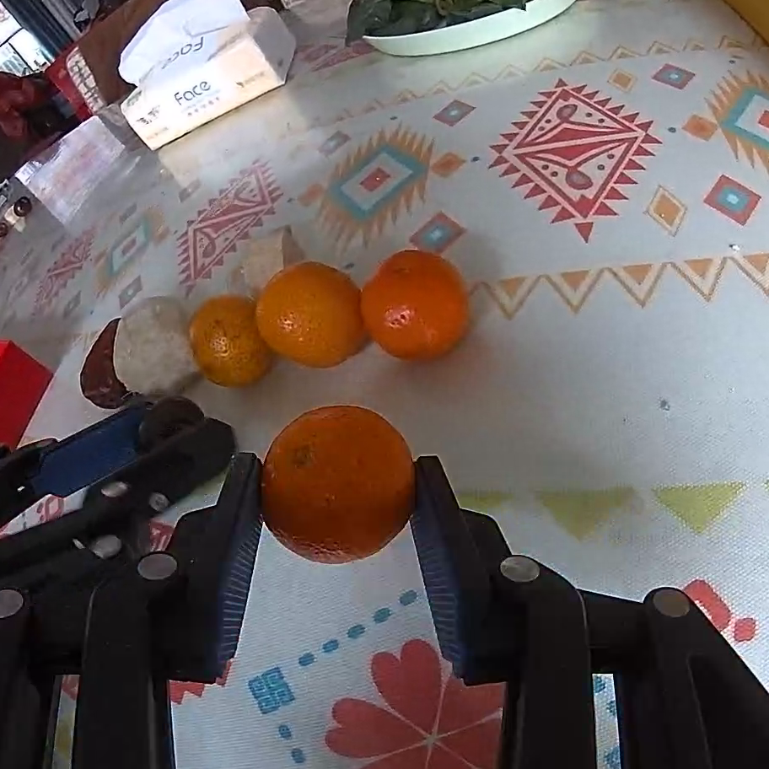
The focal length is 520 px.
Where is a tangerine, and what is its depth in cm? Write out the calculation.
Pixel: (337, 482)
Edge pixels: (263, 484), (414, 484)
Span in the image = 414 − 263 = 151 px
True span ≈ 3.2 cm
Distance = focal length × true span / span in the image = 520 × 3.2 / 151 = 11.0 cm
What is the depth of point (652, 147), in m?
0.164
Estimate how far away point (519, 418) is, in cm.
13.4
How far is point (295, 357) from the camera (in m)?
0.166
